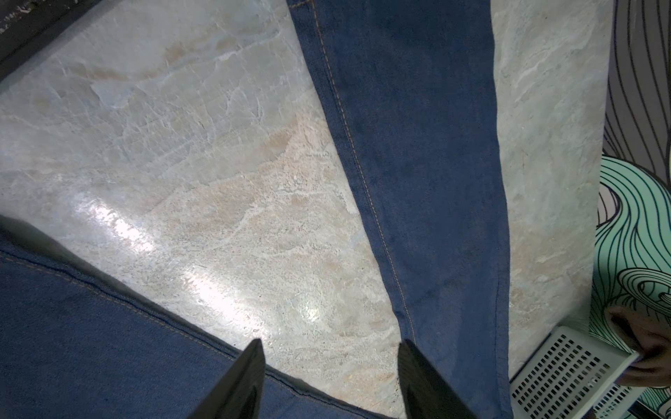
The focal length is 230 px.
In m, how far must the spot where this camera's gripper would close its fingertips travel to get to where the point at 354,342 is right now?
0.216

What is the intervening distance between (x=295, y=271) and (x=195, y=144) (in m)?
0.127

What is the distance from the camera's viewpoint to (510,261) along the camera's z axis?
340 millimetres

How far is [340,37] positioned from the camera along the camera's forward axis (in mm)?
165

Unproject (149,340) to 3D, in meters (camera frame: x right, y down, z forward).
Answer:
(-0.149, 0.097, 0.192)

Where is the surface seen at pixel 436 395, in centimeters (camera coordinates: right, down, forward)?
(2.9, 4.7, 6.5)

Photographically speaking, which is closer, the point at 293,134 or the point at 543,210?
the point at 293,134

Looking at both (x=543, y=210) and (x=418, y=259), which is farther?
(x=543, y=210)

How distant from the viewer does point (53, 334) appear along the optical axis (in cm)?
16.6

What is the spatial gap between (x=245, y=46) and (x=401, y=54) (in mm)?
115

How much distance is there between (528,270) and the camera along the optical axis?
37.2 cm

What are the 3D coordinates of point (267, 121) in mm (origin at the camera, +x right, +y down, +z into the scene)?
(-45, -61, 168)

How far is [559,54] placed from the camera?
0.784 ft

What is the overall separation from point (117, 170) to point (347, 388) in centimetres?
33.3

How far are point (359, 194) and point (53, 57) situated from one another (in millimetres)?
203

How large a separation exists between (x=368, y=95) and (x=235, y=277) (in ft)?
0.585

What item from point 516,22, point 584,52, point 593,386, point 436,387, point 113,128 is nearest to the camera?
point 436,387

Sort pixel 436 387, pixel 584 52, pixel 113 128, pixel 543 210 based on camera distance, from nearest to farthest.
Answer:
1. pixel 436 387
2. pixel 113 128
3. pixel 584 52
4. pixel 543 210

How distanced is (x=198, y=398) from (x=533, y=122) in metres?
0.443

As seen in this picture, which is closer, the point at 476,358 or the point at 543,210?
the point at 543,210

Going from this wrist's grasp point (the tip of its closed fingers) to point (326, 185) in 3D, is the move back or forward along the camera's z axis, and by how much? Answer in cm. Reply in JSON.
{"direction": "forward", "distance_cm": 10.6}

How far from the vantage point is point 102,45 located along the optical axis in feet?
0.417

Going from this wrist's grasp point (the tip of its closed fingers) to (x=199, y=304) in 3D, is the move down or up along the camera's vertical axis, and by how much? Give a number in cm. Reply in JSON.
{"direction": "down", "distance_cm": 2.2}

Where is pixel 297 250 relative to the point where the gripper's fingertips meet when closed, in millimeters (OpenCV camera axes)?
(-31, -18, 118)

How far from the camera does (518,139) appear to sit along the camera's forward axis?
0.261 m

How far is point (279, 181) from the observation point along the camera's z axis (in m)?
0.186

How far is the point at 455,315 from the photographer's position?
338 mm
